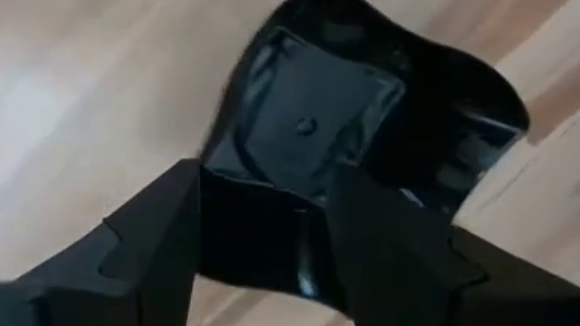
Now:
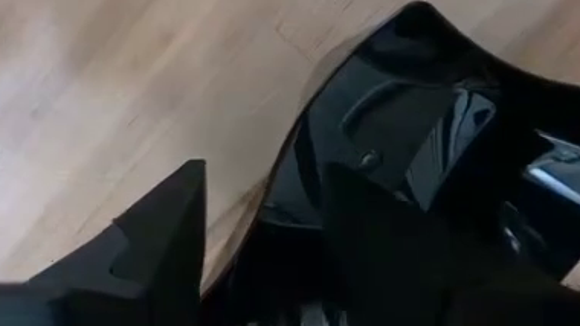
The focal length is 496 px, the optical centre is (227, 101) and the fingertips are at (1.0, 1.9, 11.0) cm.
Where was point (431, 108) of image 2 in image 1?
[356, 81]
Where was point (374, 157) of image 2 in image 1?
[308, 123]
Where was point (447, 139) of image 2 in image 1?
[370, 109]
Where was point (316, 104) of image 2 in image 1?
[254, 65]
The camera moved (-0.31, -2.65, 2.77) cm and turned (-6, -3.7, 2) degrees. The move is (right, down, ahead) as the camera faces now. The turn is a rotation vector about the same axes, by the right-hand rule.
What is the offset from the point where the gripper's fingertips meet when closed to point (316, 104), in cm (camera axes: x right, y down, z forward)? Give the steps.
In image 1: (254, 65)
Lens distortion: small
With the camera's turn undone = (254, 65) rotated by (6, 3.7, -2) degrees = (285, 10)
Shift in y = 10 − 104 = -94 px
Pixels from centre = 10 − 101 = -91 px
Depth = (focal length × move down − pixels from centre × move ahead) ÷ shift = (496 × (-2.65) − (-91) × 2.77) ÷ (-94) = (-1314.4 − (-252.07)) ÷ (-94) = -1062.33 ÷ (-94) = 11.3 cm
Right of the camera = (x − centre x) × depth ÷ focal length = (316 − 227) × 11.3 ÷ 496 = 2.0 cm
Down from the camera = (y − centre y) × depth ÷ focal length = (104 − 101) × 11.3 ÷ 496 = 0.1 cm
Offset = (right, down, depth) − fingertips = (2.0, 0.1, 11.3) − (1.0, 1.9, 11.0) = (1.0, -1.8, 0.3) cm
Would closing now pinch that exact spot? maybe
